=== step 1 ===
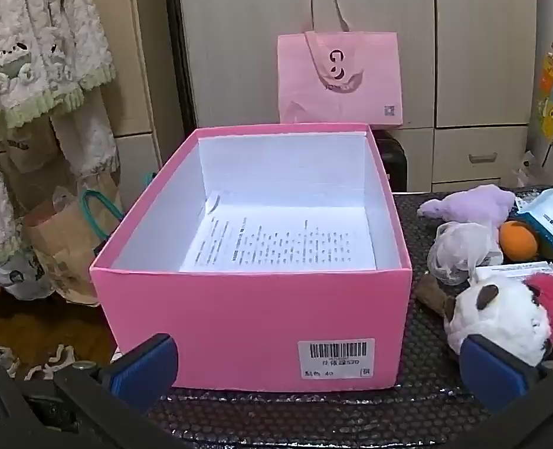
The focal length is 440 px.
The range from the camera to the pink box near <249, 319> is 275 mm.
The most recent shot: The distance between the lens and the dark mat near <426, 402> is 284 mm.
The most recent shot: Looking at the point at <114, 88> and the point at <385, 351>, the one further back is the point at <114, 88>.
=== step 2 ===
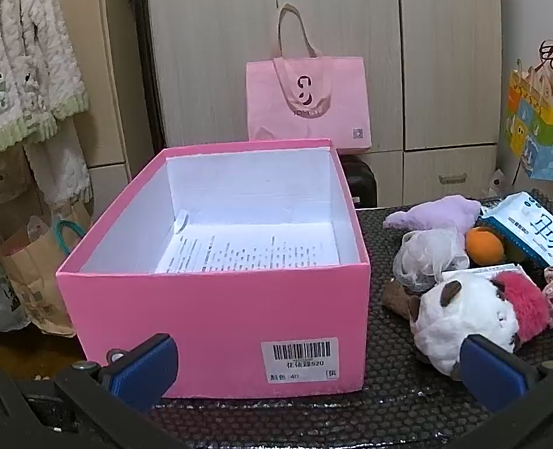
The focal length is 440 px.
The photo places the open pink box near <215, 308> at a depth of 270 mm.
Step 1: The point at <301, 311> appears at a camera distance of 268 mm.
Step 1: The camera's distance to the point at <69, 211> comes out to 1124 mm.
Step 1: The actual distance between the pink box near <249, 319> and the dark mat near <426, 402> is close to 141 mm.
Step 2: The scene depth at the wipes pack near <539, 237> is 385 mm.
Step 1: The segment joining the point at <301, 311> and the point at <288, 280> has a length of 26 mm.
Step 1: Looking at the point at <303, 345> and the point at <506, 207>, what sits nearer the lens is the point at <303, 345>.
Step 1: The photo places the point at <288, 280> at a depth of 256 mm.
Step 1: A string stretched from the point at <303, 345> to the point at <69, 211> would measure 1035 mm.
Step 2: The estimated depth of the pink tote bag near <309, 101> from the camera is 1111 mm.
